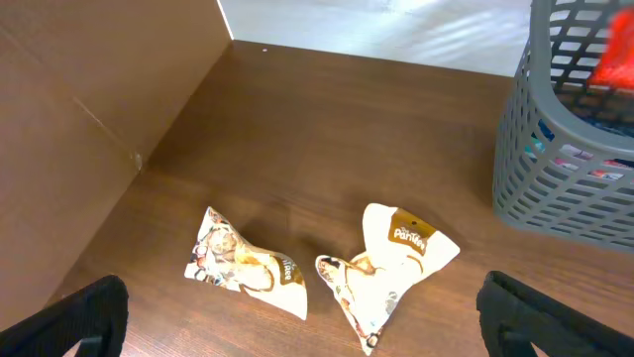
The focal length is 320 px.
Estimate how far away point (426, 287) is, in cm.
48.3
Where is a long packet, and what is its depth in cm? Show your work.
Pixel: (410, 249)
Opposite edges: (342, 307), (419, 219)
Size in the image = √((419 - 342)² + (307 - 219)²) = 117 px
Actual size ≈ 17.3 cm
Distance from the camera = focal length × actual size / size in the image = 320 × 17.3 / 117 = 47.3 cm
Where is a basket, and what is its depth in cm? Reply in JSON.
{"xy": [556, 206], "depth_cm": 39.7}
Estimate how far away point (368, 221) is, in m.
0.489
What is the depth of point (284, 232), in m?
0.556
